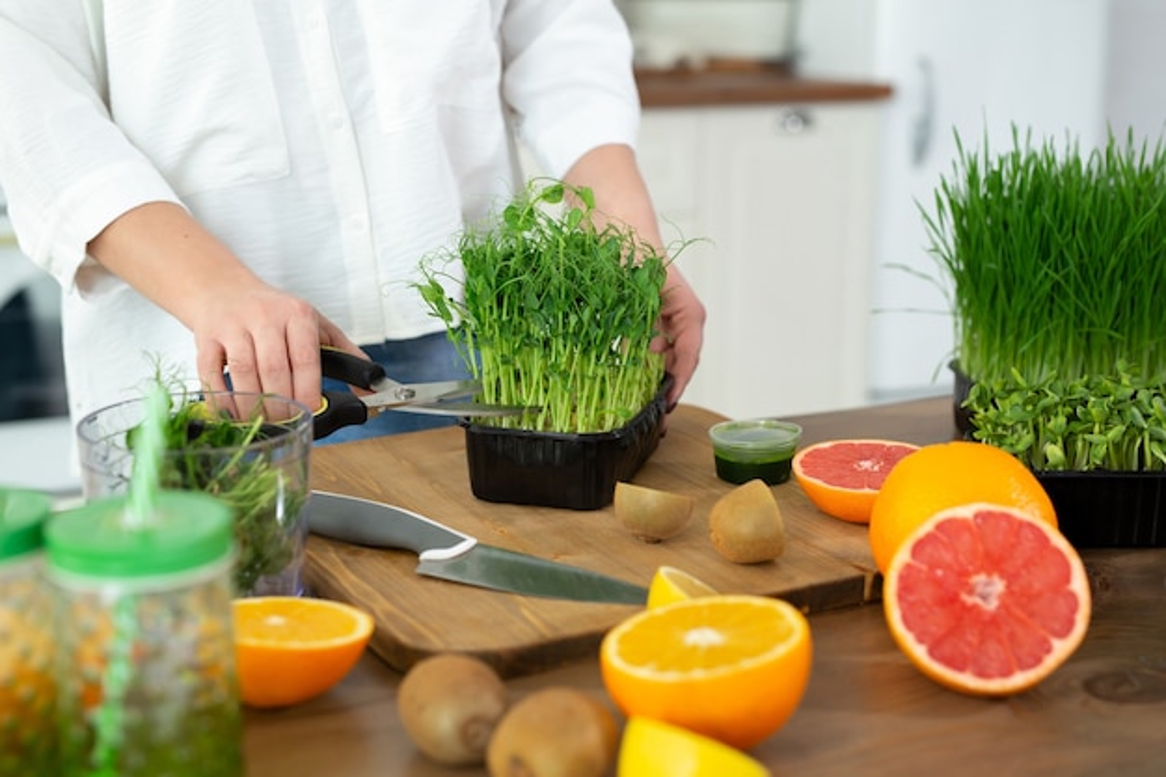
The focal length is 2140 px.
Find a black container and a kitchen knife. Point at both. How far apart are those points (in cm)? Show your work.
Black container: pixel (561, 461), depth ≈ 135.5 cm
Kitchen knife: pixel (460, 554), depth ≈ 124.9 cm
Gap in the image plane ≈ 7.7 cm
Depth gap = 135.5 - 124.9 = 10.6 cm
Total distance = √(gap in the image plane² + depth gap²) = √(7.7² + 10.6²) = 13.1 cm
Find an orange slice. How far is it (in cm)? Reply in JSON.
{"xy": [712, 666], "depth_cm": 102.4}
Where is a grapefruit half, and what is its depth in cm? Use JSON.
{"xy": [986, 599], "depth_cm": 110.8}
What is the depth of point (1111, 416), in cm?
130.2
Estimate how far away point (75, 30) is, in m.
1.516
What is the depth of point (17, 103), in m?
1.458
